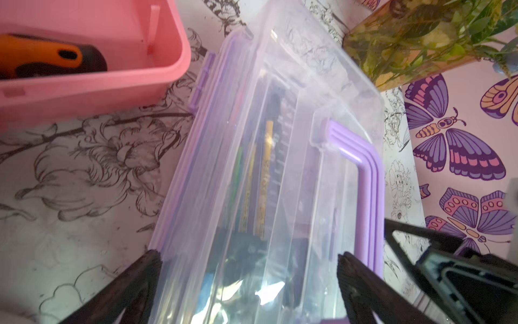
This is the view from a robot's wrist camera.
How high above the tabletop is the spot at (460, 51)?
Approximately 15.2 cm
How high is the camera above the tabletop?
Approximately 19.6 cm
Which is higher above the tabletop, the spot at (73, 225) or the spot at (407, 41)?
The spot at (407, 41)
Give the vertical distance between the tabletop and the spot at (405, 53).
Approximately 9.2 cm
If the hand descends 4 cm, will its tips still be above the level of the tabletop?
Yes
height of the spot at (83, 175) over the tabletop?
Approximately 0.0 cm
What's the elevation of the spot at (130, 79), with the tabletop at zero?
Approximately 7.1 cm
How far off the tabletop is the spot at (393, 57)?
Approximately 7.4 cm
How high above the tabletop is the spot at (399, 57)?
Approximately 8.2 cm
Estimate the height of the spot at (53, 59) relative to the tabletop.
Approximately 3.2 cm
